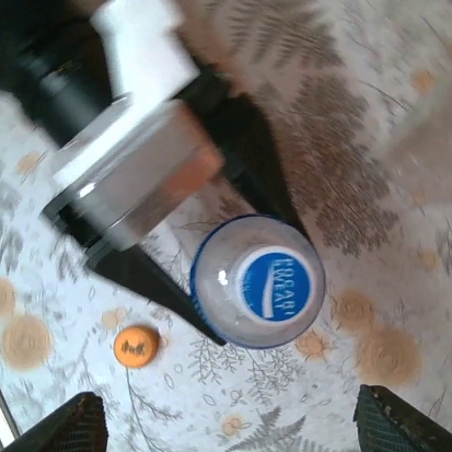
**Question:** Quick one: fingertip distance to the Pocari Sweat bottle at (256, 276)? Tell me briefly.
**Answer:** Looks like 2.7 in.

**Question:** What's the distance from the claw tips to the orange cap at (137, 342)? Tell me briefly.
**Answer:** It measures 8.5 in.

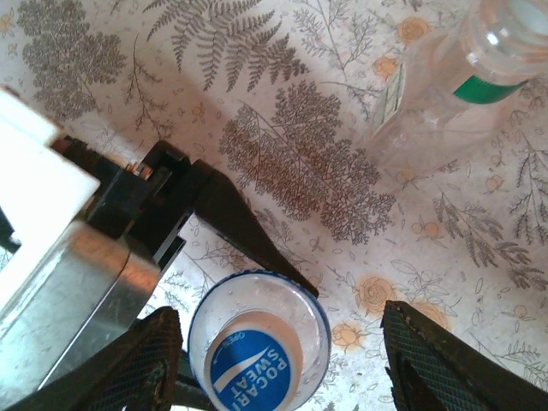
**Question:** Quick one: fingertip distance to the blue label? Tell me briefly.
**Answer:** Looks like 0.9 in.

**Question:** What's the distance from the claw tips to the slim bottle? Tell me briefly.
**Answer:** It measures 5.2 in.

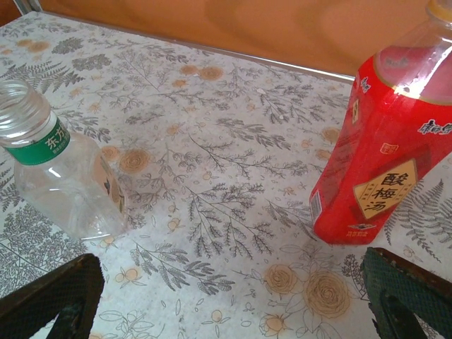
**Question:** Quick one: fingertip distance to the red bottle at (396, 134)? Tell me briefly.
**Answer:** Looks like 4.5 in.

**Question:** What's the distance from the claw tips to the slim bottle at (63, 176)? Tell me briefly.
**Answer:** It measures 6.7 in.

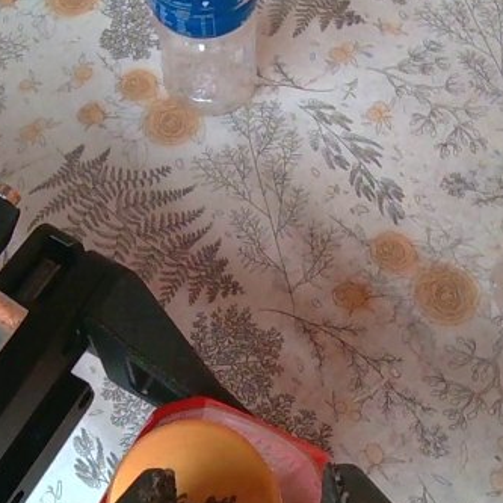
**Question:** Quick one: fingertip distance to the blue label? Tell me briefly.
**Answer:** Looks like 11.4 in.

